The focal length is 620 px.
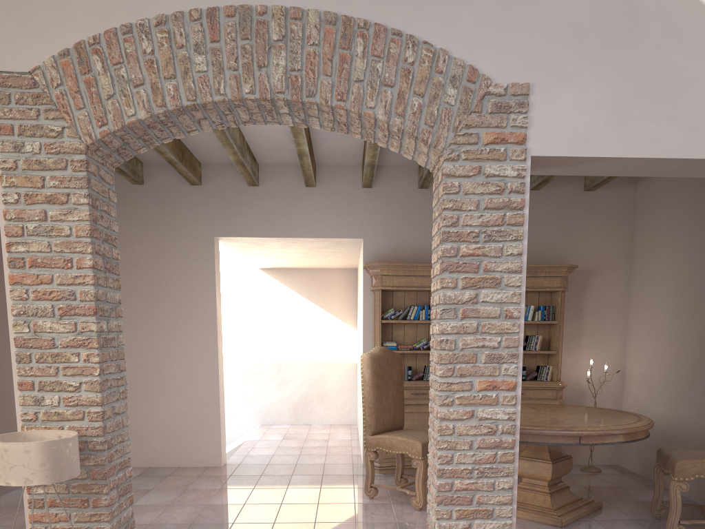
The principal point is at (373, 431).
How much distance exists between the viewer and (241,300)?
8902 millimetres

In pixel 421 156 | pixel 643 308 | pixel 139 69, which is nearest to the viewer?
pixel 139 69

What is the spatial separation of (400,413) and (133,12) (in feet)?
10.6

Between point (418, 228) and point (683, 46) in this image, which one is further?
point (418, 228)

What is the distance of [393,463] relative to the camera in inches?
239

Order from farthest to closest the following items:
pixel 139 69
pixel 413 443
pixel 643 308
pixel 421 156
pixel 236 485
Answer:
pixel 643 308
pixel 236 485
pixel 413 443
pixel 421 156
pixel 139 69

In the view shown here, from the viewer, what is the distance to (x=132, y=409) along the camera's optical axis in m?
6.17

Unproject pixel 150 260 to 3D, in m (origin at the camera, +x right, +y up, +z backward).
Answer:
(-2.13, 1.63, -5.96)

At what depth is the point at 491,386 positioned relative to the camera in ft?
11.0

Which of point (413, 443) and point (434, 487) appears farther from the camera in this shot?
point (413, 443)

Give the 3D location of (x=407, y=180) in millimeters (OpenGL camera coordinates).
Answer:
(326, 2385, -5945)

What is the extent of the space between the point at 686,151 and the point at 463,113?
117cm

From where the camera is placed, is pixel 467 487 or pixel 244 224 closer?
pixel 467 487

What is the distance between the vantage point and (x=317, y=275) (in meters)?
8.89

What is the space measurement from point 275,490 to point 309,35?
11.2 ft

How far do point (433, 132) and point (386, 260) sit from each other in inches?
115

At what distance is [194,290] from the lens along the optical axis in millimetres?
6017

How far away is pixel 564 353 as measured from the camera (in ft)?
20.6

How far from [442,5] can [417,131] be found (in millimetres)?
595

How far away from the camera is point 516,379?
11.0ft

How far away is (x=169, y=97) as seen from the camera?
3047 millimetres

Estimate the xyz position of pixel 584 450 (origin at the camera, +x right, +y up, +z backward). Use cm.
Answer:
(218, -19, -644)

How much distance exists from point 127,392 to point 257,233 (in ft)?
9.44
